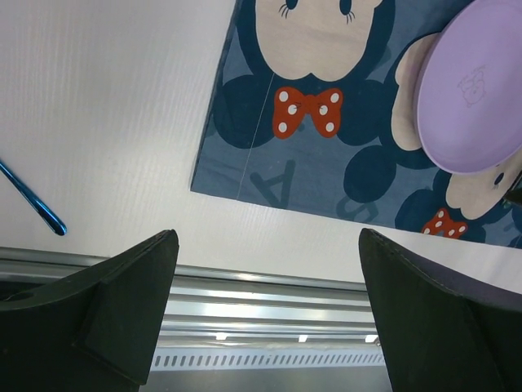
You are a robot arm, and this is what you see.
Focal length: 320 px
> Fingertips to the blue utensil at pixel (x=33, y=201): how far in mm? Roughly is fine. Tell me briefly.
250 mm from the fingertips.
